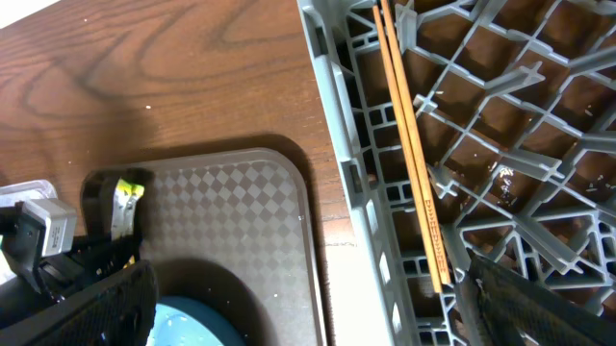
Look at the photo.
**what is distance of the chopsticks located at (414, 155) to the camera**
251 mm

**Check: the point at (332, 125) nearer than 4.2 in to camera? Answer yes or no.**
no

